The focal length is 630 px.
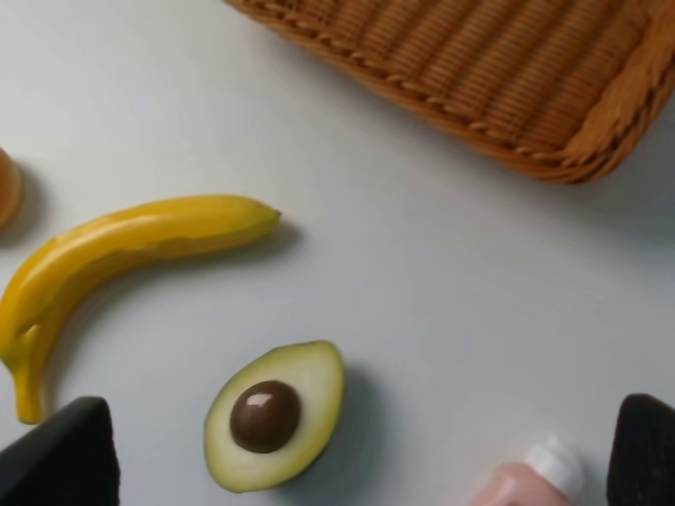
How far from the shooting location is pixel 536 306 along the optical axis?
1.179 feet

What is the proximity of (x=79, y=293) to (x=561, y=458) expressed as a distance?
0.28 meters

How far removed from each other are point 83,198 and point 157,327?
0.335 ft

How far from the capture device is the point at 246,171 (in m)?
0.41

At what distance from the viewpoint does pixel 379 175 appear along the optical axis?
0.39 m

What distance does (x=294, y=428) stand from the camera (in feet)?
1.06

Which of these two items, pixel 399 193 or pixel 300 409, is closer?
pixel 300 409

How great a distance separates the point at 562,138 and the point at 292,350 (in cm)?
19.0

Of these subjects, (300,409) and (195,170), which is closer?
(300,409)

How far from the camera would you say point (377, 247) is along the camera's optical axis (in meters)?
0.38

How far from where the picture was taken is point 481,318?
36.1 cm

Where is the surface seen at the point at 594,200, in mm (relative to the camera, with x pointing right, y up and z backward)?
(151, 33, -372)

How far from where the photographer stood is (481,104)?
374 millimetres

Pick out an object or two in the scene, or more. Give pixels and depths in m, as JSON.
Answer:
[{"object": "halved avocado", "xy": [276, 416], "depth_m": 0.320}, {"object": "banana", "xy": [128, 248], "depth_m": 0.357}]

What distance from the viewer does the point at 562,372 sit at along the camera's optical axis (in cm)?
34.8

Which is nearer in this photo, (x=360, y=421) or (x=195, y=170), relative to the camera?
(x=360, y=421)

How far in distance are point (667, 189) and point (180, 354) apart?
0.980ft

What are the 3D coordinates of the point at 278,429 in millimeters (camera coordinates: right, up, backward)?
(-28, -86, -319)
